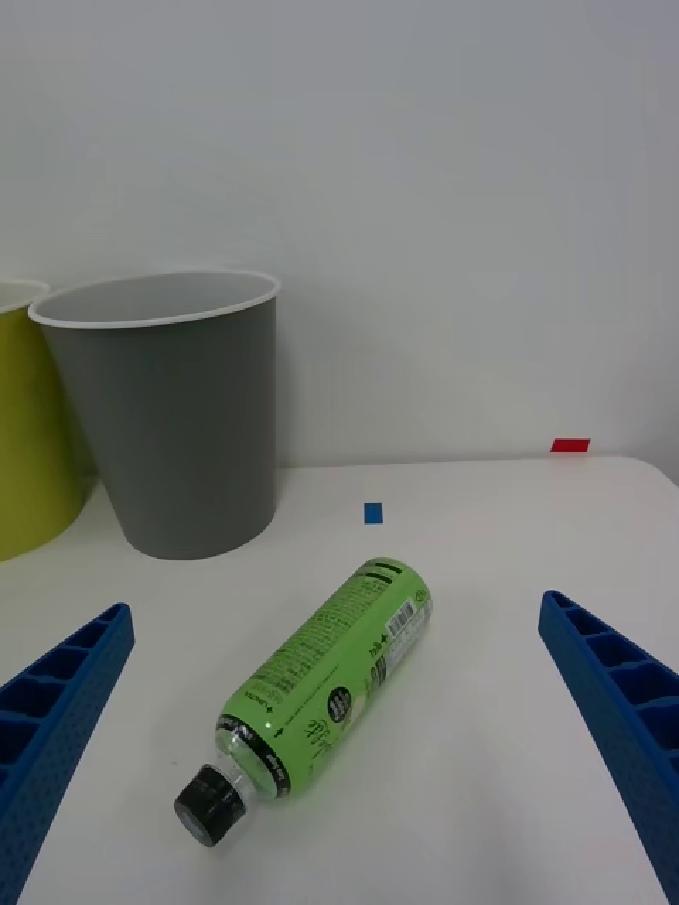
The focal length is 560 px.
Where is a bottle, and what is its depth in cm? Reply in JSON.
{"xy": [333, 666], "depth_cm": 32.8}
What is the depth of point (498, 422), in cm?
64.6
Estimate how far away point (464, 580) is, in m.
0.479
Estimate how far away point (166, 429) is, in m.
0.440
